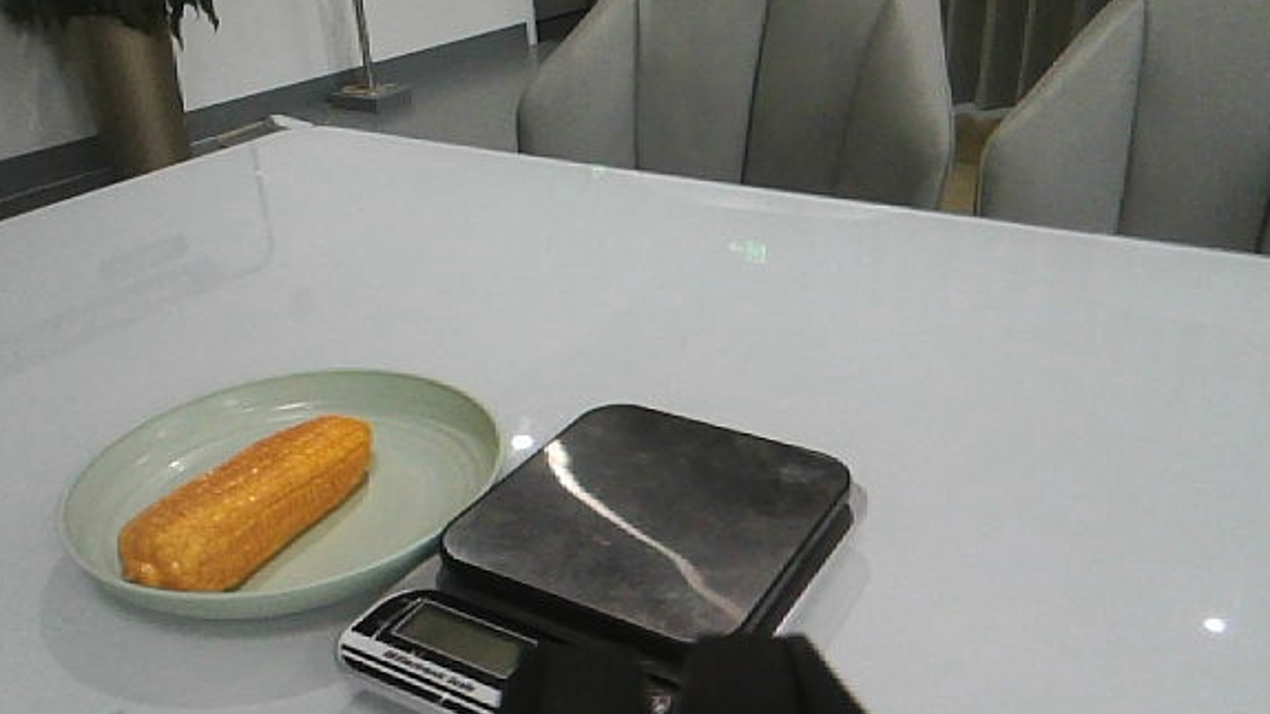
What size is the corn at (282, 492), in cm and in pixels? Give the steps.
Actual span ~ 12.4 cm
Edges: (135, 580), (371, 440)
Span in pixels = sqrt((371 - 135)**2 + (580 - 440)**2) = 274 px
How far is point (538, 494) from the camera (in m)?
0.47
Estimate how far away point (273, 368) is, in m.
0.67
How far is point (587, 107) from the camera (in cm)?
126.3
